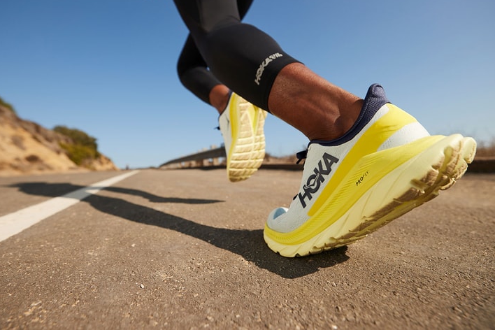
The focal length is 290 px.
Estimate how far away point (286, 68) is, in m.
0.430
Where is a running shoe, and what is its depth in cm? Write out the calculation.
Position in the image: (365, 179)
Edge pixels: (266, 242), (459, 135)
Apparent span = sqrt((459 - 266)^2 + (242 - 135)^2) = 221 px
Real span: about 27.7 cm
Depth = focal length * real span / apparent span = 290 * 27.7 / 221 = 36.3 cm
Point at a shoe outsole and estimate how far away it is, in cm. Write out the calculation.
Position in the image: (392, 195)
Edge pixels: (287, 256), (474, 145)
Apparent span = sqrt((474 - 287)^2 + (256 - 145)^2) = 217 px
Real span: about 24.5 cm
Depth = focal length * real span / apparent span = 290 * 24.5 / 217 = 32.7 cm
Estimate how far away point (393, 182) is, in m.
0.323
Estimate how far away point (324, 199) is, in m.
0.394
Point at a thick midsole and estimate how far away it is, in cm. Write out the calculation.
Position in the image: (362, 186)
Edge pixels: (275, 242), (442, 135)
Apparent span = sqrt((442 - 275)^2 + (242 - 135)^2) = 198 px
Real span: about 24.9 cm
Depth = focal length * real span / apparent span = 290 * 24.9 / 198 = 36.5 cm
